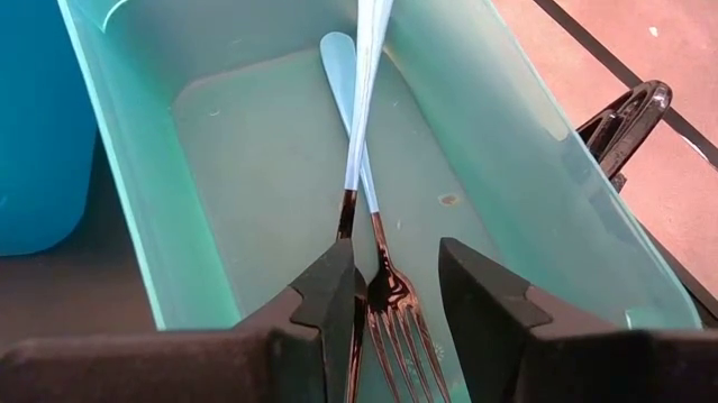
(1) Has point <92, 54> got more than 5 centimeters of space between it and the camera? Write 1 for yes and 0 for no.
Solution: 1
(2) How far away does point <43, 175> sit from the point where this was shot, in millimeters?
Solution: around 123 millimeters
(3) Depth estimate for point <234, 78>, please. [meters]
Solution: around 0.175 meters
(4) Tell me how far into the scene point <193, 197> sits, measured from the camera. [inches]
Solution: around 5.9 inches
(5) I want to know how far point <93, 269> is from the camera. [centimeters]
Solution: around 14.3 centimeters
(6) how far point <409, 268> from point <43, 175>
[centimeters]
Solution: around 13.9 centimeters
